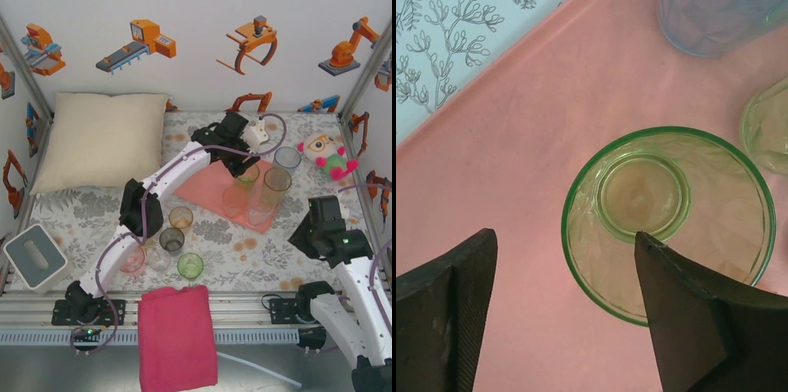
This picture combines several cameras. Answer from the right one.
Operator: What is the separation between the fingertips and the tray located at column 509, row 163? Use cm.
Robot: 9.4
